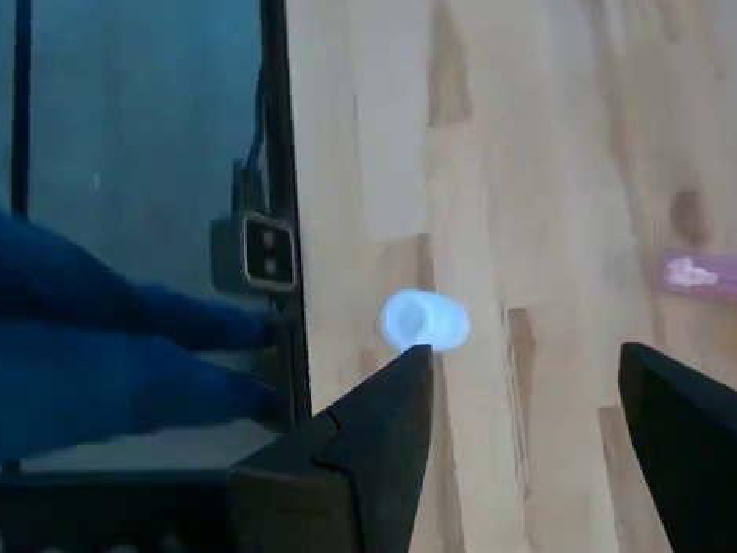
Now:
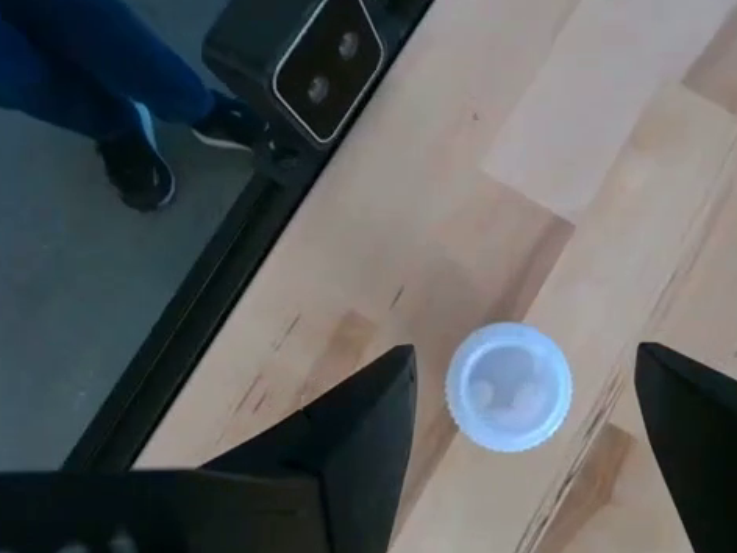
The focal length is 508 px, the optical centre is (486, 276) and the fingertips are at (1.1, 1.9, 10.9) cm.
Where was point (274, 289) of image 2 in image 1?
[321, 367]
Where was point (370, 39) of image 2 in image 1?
[278, 230]
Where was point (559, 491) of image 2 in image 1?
[509, 358]
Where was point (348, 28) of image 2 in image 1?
[264, 230]
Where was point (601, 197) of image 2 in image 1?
[431, 210]
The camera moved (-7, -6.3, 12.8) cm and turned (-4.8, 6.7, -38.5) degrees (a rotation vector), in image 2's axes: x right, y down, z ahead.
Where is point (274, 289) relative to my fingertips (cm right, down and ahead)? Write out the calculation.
Same point in image 1: (321, 367)
Lens distortion: small
Corrected for the turn = (321, 367) rotated by (4.8, -6.7, 38.5) degrees = (249, 183)
Disparity in y = 183 − 289 = -106 px
Pixels from centre = 183 − 276 = -93 px
Depth = (focal length × move down − pixels from centre × move ahead) ÷ disparity = (508 × (-6.3) − (-93) × 12.8) ÷ (-106) = (-3200.4 − (-1190.4)) ÷ (-106) = -2010 ÷ (-106) = 19.0 cm
Right of the camera = (x − centre x) × depth ÷ focal length = (274 − 486) × 19.0 ÷ 508 = -7.9 cm
Down from the camera = (y − centre y) × depth ÷ focal length = (289 − 276) × 19.0 ÷ 508 = 0.5 cm
Offset = (right, down, depth) − fingertips = (-7.9, 0.5, 19.0) − (1.1, 1.9, 10.9) = (-9.0, -1.4, 8.1) cm
Is that point where the fingertips would close? no
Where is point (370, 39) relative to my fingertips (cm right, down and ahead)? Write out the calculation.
Same point in image 1: (278, 230)
Lens distortion: small
Corrected for the turn = (278, 230) rotated by (4.8, -6.7, 38.5) degrees = (299, 37)
Disparity in x = 299 − 370 = -71 px
Pixels from centre = 299 − 486 = -187 px
Depth = (focal length × move right − pixels from centre × move ahead) ÷ disparity = (508 × (-7) − (-187) × 12.8) ÷ (-71) = (-3556 − (-2393.6)) ÷ (-71) = -1162.4 ÷ (-71) = 16.4 cm
Right of the camera = (x − centre x) × depth ÷ focal length = (370 − 486) × 16.4 ÷ 508 = -3.7 cm
Down from the camera = (y − centre y) × depth ÷ focal length = (39 − 276) × 16.4 ÷ 508 = -7.7 cm
Offset = (right, down, depth) − fingertips = (-3.7, -7.7, 16.4) − (1.1, 1.9, 10.9) = (-4.8, -9.6, 5.5) cm
Is that point where the fingertips would close? no
